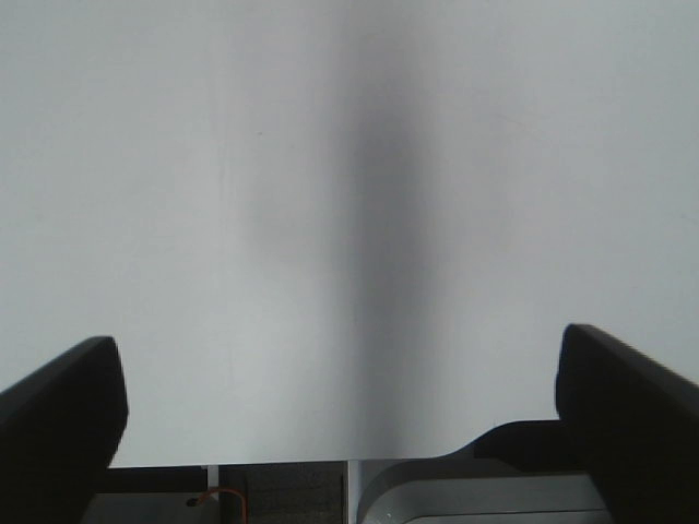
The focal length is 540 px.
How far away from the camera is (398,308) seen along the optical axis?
35.1 cm

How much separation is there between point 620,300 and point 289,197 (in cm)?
22.7

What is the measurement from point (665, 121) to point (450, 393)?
22.2 centimetres

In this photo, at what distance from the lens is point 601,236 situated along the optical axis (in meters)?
0.352

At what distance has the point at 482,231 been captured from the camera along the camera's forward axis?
0.349 meters

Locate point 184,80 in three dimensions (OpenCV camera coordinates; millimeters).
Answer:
(-100, -97, 332)

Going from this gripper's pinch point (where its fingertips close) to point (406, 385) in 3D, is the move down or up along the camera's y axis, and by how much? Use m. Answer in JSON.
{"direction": "down", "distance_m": 0.066}

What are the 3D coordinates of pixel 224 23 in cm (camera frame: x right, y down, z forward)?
(-7.5, -13.0, 33.0)

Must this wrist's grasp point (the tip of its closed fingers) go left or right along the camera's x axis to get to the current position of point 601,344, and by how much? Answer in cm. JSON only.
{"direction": "right", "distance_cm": 5.0}

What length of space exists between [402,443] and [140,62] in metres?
0.294

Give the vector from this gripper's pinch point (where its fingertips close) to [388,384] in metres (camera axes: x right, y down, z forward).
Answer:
(0.027, 0.065, 0.235)

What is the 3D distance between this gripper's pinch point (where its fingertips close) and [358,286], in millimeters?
228

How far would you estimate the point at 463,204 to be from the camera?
34.7 cm

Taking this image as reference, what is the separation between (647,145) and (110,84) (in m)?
0.337

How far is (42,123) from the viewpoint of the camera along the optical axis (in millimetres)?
331

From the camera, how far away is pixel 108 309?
1.126 feet

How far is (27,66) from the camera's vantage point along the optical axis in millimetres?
328

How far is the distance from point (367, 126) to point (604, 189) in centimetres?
15.7

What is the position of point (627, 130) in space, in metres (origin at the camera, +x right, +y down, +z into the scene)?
(0.178, -0.068, 0.345)

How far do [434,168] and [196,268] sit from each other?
16.4 cm

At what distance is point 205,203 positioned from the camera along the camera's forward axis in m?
0.340

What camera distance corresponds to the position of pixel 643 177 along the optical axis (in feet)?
1.144
